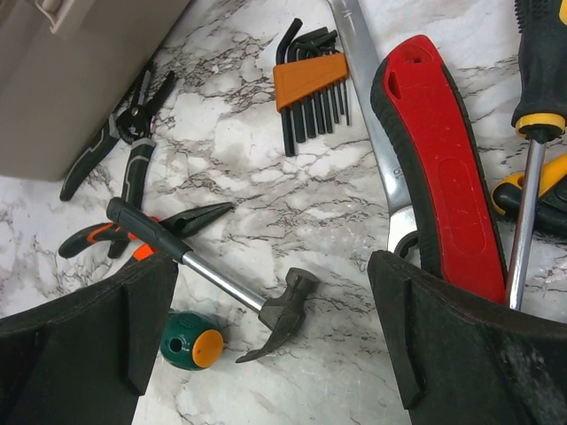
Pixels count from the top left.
For the black handle near (x=125, y=214), the width is 0.016 metres.
Of the screwdriver and the hammer, the more remote from the camera is the hammer.
The distance between the lens and the black handle near (x=125, y=214) is 0.249 metres.
